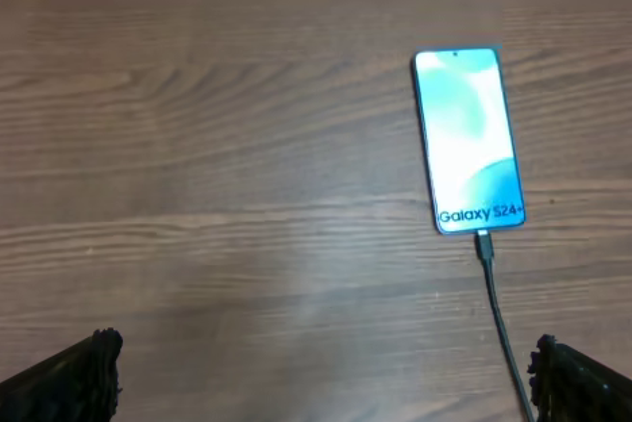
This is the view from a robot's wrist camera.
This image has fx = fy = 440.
Query: camera to the phone at <471, 139> distance pls
Reply in plain English.
Result: It's 36.3cm away.
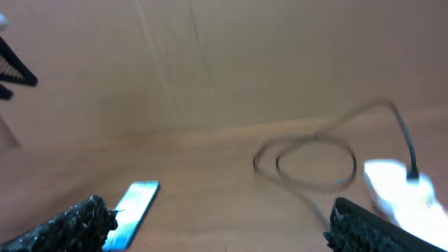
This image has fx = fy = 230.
Query: camera to the strip distance pls
Reply in plain English.
Result: It's 30.9cm away.
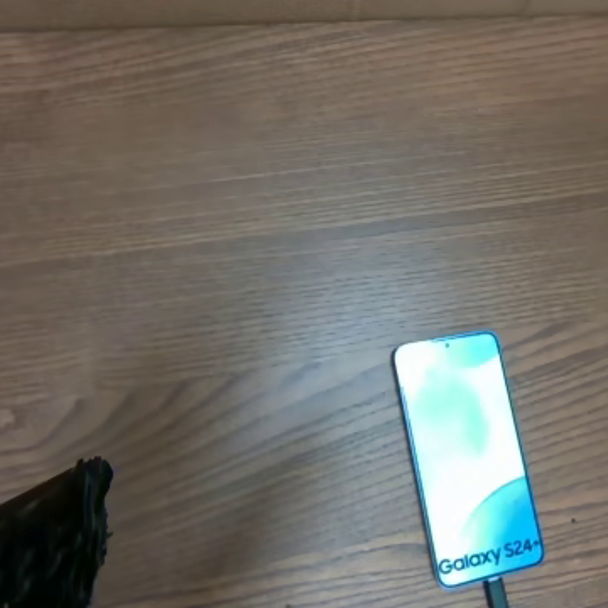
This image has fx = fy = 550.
Query: camera to the phone distance pls
Reply in plain English.
Result: It's 36.3cm away.
